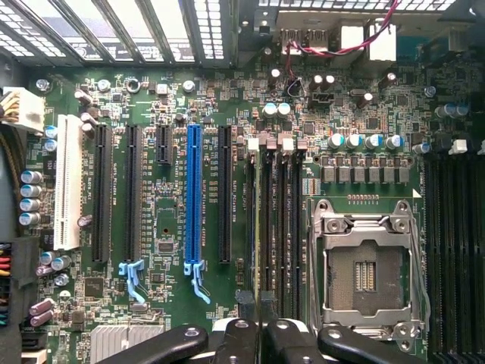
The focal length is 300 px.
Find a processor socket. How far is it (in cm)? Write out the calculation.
Pixel: (364, 273)
Endpoints: (322, 281), (418, 267)
Apparent size = √((418 - 322)² + (281 - 267)²) = 97 px
True size ≈ 6.8 cm
Distance = focal length · true size / apparent size = 300 · 6.8 / 97 = 21.0 cm
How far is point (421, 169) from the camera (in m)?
0.21
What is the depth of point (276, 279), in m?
0.20
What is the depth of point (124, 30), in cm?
16.4
